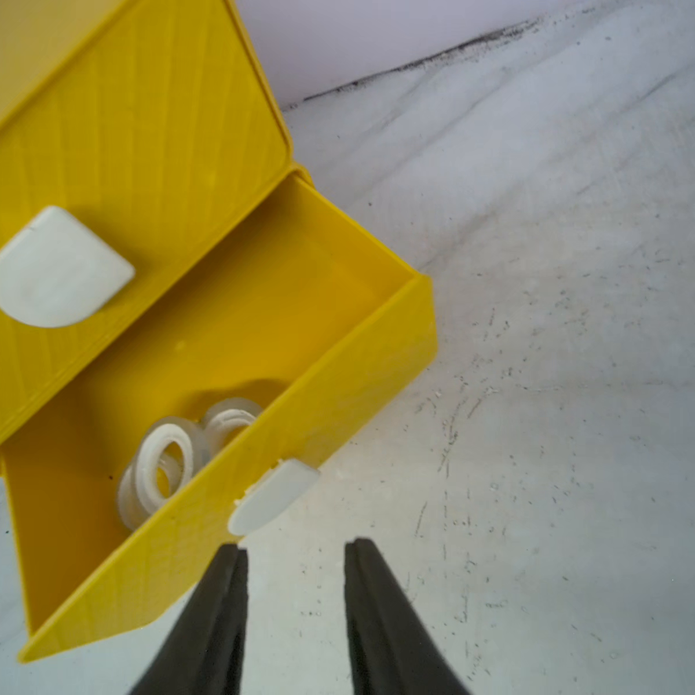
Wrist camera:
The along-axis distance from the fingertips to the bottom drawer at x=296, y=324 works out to 0.133 m.
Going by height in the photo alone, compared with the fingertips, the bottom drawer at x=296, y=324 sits higher.
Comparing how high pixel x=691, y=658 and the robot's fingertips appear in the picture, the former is lower.
